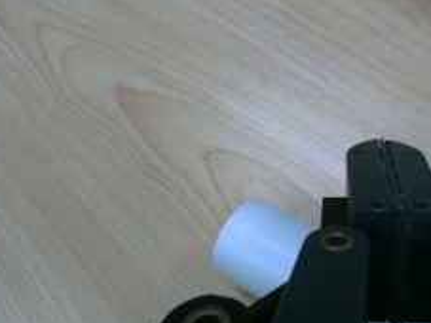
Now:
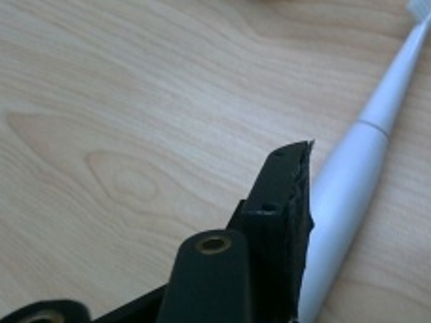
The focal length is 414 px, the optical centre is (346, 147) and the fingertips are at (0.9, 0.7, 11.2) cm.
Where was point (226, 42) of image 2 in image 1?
[395, 35]
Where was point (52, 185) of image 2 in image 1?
[160, 184]
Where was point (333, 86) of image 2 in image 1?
out of view
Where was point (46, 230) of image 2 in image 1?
[147, 242]
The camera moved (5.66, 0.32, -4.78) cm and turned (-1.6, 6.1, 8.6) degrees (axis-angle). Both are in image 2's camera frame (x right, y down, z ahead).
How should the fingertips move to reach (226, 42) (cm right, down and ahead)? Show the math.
In image 1: (395, 35)
Lens distortion: small
With the camera's turn undone = (395, 35) rotated by (1.6, -6.1, -8.6) degrees = (333, 20)
Parallax in x = 333 - 226 = 107 px
Pixels from centre = 333 - 346 = -13 px
Depth = (focal length × move right - pixels from centre × move ahead) / parallax = (414 × 5.66 - (-13) × (-4.78)) / 107 = (2343.24 - 62.14) / 107 = 2281.1 / 107 = 21.3 cm
Right of the camera = (x - centre x) × depth / focal length = (226 - 346) × 21.3 / 414 = -6.2 cm
Down from the camera = (y - centre y) × depth / focal length = (42 - 147) × 21.3 / 414 = -5.4 cm
From the fingertips = (right, down, depth) - fingertips = (-6.2, -5.4, 21.3) - (0.9, 0.7, 11.2) = (-7.1, -6.1, 10.1) cm
Would the fingertips close on that exact spot? no
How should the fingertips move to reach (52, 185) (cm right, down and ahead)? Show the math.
In image 1: (160, 184)
Lens distortion: small
With the camera's turn undone = (160, 184) rotated by (1.6, -6.1, -8.6) degrees = (112, 206)
Parallax in x = 112 - 52 = 60 px
Pixels from centre = 112 - 346 = -234 px
Depth = (focal length × move right - pixels from centre × move ahead) / parallax = (414 × 5.66 - (-234) × (-4.78)) / 60 = (2343.24 - 1118.52) / 60 = 1224.72 / 60 = 20.4 cm
Right of the camera ≈ -14.7 cm
Down from the camera ≈ 1.9 cm
From the fingertips = (right, down, depth) - fingertips = (-14.7, 1.9, 20.4) - (0.9, 0.7, 11.2) = (-15.6, 1.2, 9.2) cm
Would the fingertips close on that exact spot? no
